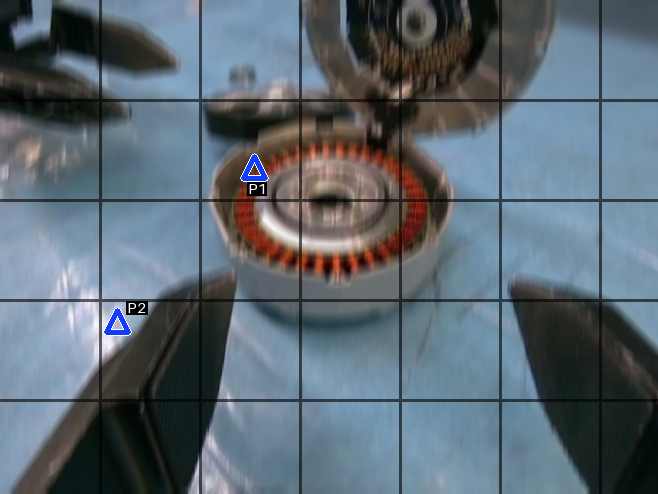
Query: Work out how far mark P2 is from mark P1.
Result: 85 mm
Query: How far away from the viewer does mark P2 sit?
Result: 162 mm
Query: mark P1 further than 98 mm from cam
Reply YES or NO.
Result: YES
